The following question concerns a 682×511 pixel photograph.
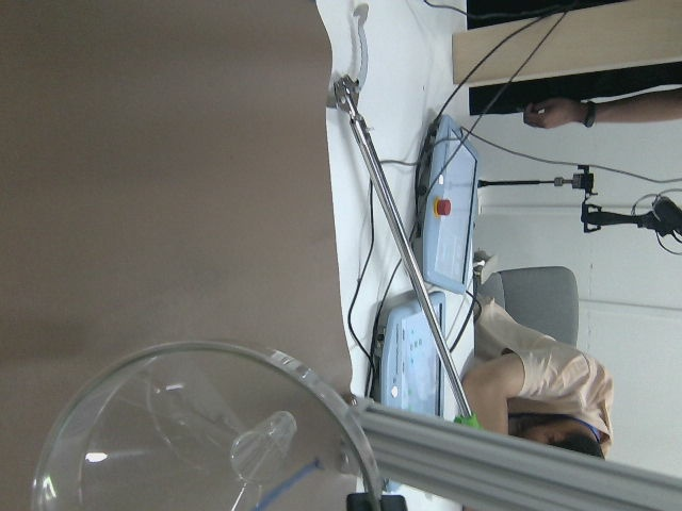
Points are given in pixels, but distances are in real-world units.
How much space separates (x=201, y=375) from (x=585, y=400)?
1215 millimetres

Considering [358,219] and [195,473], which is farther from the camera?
[358,219]

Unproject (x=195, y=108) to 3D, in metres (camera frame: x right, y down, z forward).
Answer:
(-0.091, -0.094, 0.311)

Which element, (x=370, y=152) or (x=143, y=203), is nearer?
(x=143, y=203)

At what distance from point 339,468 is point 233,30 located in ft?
0.927

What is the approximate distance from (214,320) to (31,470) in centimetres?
13.2

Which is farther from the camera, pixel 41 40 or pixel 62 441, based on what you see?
pixel 41 40

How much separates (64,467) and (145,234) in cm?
13.5

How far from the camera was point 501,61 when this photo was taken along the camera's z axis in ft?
2.914

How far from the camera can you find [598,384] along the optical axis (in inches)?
47.38

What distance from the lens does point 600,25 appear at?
80.6 centimetres

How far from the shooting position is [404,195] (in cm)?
80.2

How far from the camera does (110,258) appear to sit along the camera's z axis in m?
0.269

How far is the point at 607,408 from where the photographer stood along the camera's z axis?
47.61 inches

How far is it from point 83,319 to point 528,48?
858 millimetres

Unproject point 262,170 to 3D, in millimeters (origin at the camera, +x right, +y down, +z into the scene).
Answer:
(-58, -65, 367)

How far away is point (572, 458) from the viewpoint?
1.253ft

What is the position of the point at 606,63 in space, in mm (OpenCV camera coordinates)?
(439, -321, 814)

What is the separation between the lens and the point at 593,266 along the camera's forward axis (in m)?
2.131

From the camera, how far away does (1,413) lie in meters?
0.228

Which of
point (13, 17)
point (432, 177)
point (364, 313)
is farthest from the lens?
point (432, 177)

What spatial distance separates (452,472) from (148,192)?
330 mm

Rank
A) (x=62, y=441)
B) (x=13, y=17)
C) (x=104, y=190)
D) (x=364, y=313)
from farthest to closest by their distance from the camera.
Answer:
(x=364, y=313)
(x=104, y=190)
(x=13, y=17)
(x=62, y=441)
